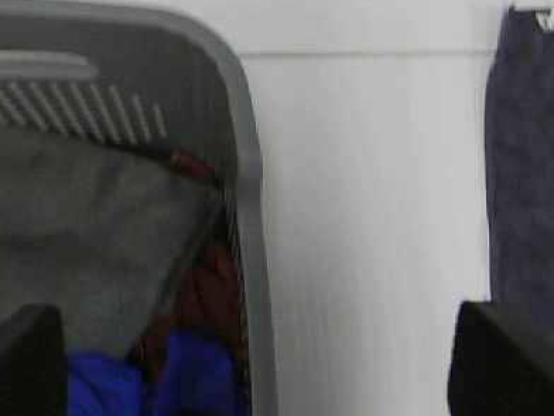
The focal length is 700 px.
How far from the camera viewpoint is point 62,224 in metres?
0.408

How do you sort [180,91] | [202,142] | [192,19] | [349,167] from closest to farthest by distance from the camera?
[192,19]
[180,91]
[202,142]
[349,167]

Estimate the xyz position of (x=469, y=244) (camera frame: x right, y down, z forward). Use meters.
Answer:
(0.131, 0.024, 0.480)

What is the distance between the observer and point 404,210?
48.3cm

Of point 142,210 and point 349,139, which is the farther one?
point 349,139

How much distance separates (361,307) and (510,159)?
0.152 meters

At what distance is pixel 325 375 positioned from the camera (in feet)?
1.486

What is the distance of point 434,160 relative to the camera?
49.3cm

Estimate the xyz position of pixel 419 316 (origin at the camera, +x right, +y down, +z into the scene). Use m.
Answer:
(0.093, 0.071, 0.466)

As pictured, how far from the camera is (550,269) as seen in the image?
479 mm

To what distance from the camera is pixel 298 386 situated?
0.450 m

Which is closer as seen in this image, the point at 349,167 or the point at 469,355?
the point at 469,355

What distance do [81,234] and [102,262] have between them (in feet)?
0.083

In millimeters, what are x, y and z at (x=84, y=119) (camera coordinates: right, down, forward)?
(-112, -51, 401)

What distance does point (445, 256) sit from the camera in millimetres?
477

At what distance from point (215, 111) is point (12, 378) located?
0.264m

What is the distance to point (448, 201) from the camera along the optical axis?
486mm

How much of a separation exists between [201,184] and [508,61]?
0.826ft

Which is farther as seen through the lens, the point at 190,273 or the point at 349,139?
the point at 349,139

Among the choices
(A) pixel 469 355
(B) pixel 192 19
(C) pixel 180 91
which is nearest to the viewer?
(A) pixel 469 355

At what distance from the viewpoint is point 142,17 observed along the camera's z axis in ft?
0.990

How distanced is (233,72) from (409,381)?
0.251m

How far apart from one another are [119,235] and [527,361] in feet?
1.081
